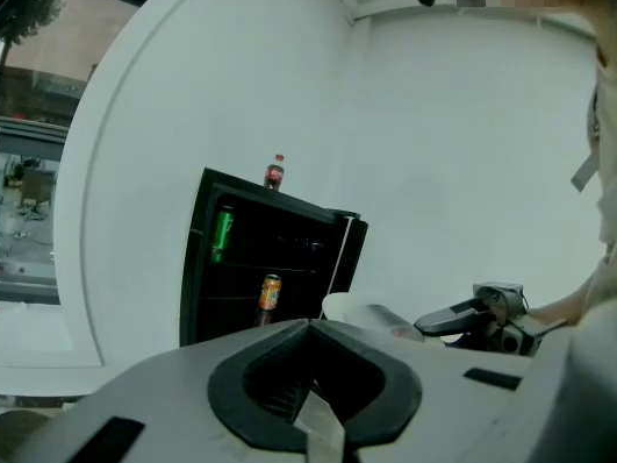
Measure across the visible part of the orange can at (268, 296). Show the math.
Physical size ~ 12.6 cm
Endpoints: (266, 310), (273, 274)
Size in the image = sqrt((273 - 266)**2 + (310 - 274)**2) = 37 px
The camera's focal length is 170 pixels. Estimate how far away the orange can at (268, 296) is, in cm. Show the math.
Distance from the camera = focal length * physical size / size in the image = 170 * 12.6 / 37 = 57.9 cm
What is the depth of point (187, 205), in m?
0.503
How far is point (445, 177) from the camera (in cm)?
60.4
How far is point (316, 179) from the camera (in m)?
0.887
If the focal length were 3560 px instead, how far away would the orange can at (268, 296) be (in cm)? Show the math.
Distance from the camera = focal length * physical size / size in the image = 3560 * 12.6 / 37 = 1212.3 cm
